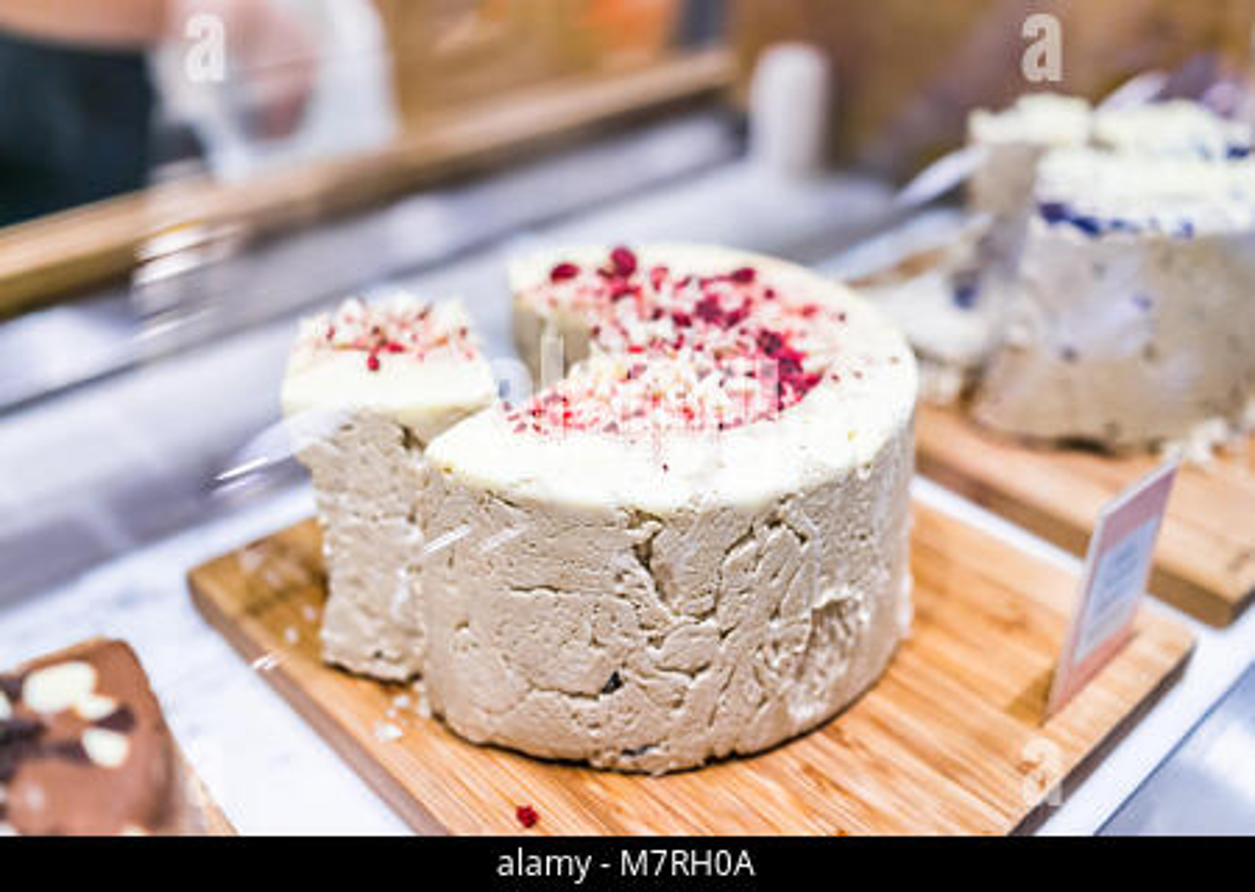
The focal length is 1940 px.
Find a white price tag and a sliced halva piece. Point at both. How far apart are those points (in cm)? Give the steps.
White price tag: pixel (1111, 583), depth ≈ 87.6 cm
Sliced halva piece: pixel (670, 514), depth ≈ 80.8 cm
Difference across the image ≈ 20.4 cm
Depth difference = 87.6 − 80.8 = 6.8 cm
Straight-line distance = √(difference across the image² + depth difference²) = √(20.4² + 6.8²) = 21.5 cm
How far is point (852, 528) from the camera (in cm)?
86.2
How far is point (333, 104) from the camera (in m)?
1.197
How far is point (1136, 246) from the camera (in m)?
1.042
